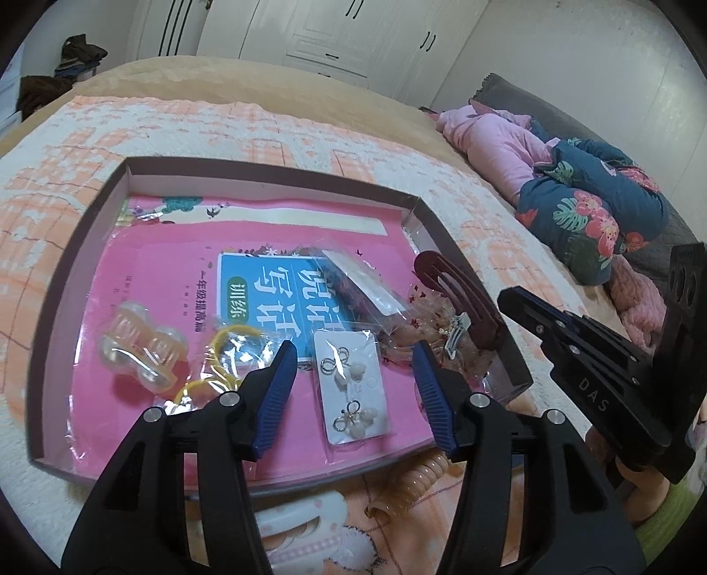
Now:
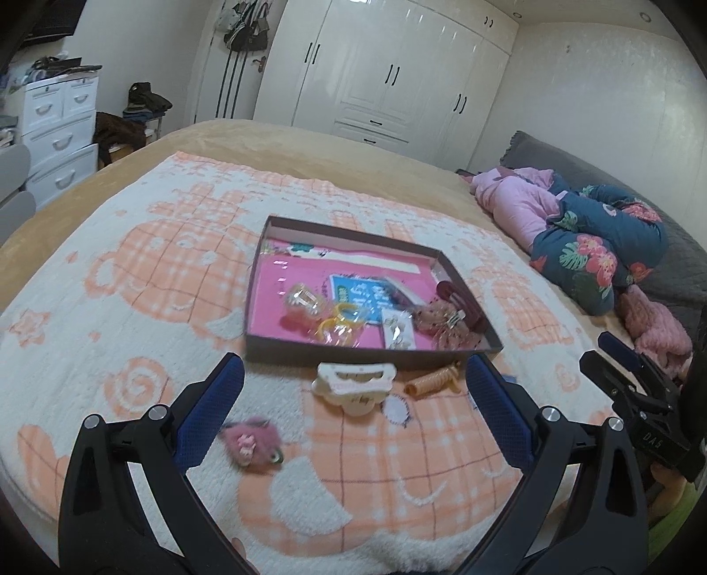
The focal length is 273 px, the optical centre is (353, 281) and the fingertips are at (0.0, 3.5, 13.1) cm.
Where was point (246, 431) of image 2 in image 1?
out of view
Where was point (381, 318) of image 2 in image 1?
[315, 352]
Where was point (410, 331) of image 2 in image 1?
[376, 376]
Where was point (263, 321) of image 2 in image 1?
[91, 384]
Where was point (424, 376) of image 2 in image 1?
[403, 477]
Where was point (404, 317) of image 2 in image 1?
[362, 352]
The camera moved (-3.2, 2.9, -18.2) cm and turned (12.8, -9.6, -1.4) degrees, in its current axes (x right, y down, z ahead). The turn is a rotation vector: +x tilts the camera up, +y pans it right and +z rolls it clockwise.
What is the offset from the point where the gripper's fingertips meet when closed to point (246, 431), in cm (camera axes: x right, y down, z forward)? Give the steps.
Match in image 1: out of view, so can't triangulate
Estimated depth ≈ 14.8 cm
Right of the camera ≈ -7.0 cm
Down from the camera ≈ 9.7 cm
From the fingertips = (right, down, depth) - fingertips = (-7.0, 9.7, 14.8) - (0.0, 3.5, 13.1) = (-7.0, 6.2, 1.7) cm
Between the fingers? no
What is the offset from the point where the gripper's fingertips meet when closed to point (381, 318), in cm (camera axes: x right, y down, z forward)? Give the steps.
Match in image 1: (315, 352)
Lens distortion: small
With the camera's turn undone = (315, 352) rotated by (-12.8, 9.6, 1.4) degrees = (357, 421)
Parallax in y = 421 - 318 = 103 px
Pixels from centre = 421 - 281 = 140 px
Depth = (focal length × move down - pixels from centre × move ahead) / parallax = (273 × 2.9 - 140 × (-18.2)) / 103 = (791.7 - (-2548)) / 103 = 3339.7 / 103 = 32.4 cm
Right of the camera = (x - centre x) × depth / focal length = (381 - 353) × 32.4 / 273 = 3.3 cm
Down from the camera = (y - centre y) × depth / focal length = (318 - 281) × 32.4 / 273 = 4.4 cm
From the fingertips = (right, down, depth) - fingertips = (3.3, 4.4, 32.4) - (0.0, 3.5, 13.1) = (3.3, 0.9, 19.3) cm
Between the fingers? no
